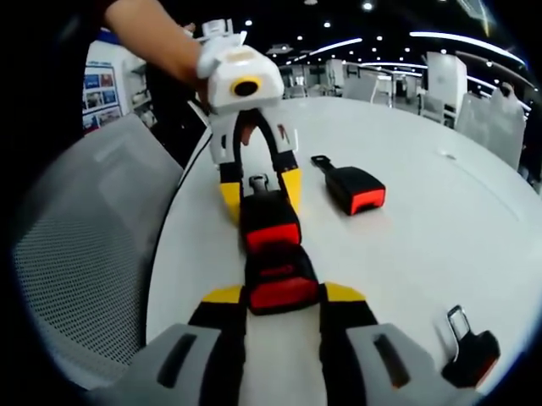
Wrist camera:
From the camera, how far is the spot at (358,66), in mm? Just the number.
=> 4210
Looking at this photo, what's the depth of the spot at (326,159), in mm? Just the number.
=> 281
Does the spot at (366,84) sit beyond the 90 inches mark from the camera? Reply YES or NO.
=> NO.
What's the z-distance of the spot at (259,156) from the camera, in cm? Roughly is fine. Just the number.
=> 34
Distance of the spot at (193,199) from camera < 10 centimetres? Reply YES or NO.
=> NO.
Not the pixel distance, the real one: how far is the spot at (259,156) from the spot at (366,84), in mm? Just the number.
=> 1428
